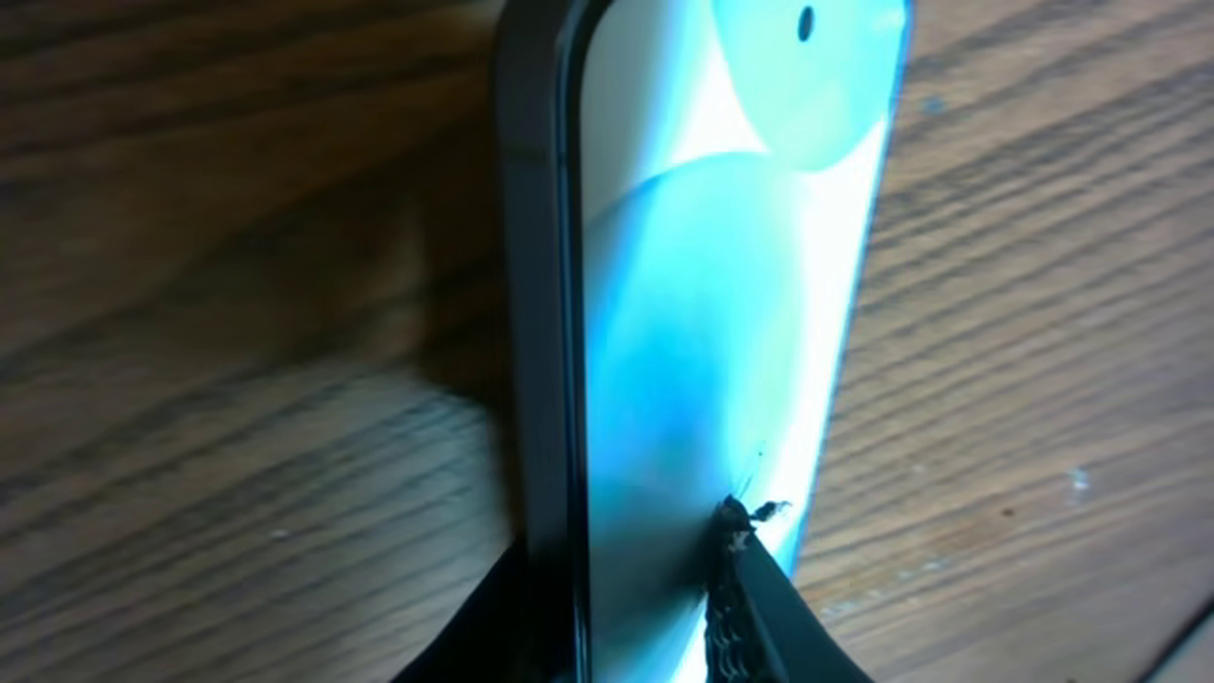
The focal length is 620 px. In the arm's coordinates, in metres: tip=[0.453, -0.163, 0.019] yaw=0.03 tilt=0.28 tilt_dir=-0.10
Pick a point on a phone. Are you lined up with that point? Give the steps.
Phone: at (697, 110)
Spot straight below the gripper: (602, 561)
Offset right in the image: about 0.011 m
Offset up in the image: about 0.065 m
Image right, in the arm's axes = (cos(yaw), sin(yaw)) = (cos(0.03), sin(0.03)) = (1.000, 0.030)
Image up, in the arm's axes = (-sin(yaw), cos(yaw)) = (-0.030, 1.000)
Move = offset right * image right + offset up * image up = 0.011 * (1.000, 0.030) + 0.065 * (-0.030, 1.000) = (0.009, 0.065) m
New position = tip + move = (0.453, -0.163) + (0.009, 0.065) = (0.462, -0.098) m
Length of the move = sqrt(0.009^2 + 0.065^2) = 0.066 m
Lined up (within 0.02 m)? 0.066 >= 0.02, so no
